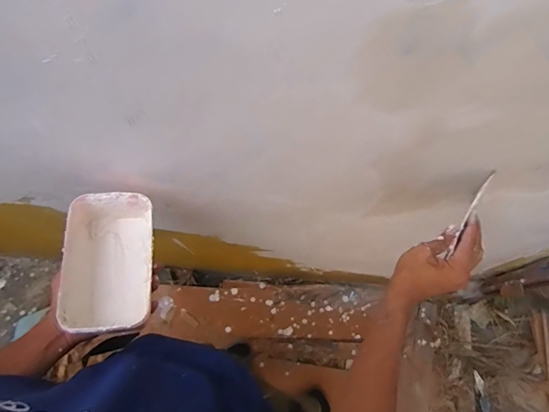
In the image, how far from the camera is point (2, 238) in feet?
4.28

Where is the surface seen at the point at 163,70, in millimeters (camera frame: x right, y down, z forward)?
(-95, -117, 345)

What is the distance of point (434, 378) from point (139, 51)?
139.6 cm

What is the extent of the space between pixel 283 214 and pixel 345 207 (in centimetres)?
12.0

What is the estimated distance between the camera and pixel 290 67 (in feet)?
1.06

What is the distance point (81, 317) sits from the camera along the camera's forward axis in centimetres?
53.0

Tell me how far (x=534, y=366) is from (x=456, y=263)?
4.298 ft

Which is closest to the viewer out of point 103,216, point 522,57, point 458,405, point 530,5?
point 530,5

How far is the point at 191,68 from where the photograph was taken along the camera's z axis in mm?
337

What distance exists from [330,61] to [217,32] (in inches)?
3.52

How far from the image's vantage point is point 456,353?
52.65 inches

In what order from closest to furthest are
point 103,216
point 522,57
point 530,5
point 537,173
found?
1. point 530,5
2. point 522,57
3. point 537,173
4. point 103,216

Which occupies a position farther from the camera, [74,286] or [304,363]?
[304,363]

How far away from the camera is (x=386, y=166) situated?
1.627 ft

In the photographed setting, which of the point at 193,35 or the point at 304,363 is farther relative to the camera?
the point at 304,363

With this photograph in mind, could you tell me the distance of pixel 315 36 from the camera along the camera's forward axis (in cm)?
29.1

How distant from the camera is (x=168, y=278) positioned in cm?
137.0

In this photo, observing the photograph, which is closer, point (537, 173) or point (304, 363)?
point (537, 173)

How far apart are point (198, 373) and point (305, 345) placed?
95.3 cm

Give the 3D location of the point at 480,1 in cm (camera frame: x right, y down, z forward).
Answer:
(12.9, -12.8, 24.8)

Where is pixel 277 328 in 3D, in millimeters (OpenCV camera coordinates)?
(13, 437, 1429)

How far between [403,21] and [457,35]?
1.62 inches

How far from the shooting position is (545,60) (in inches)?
11.38
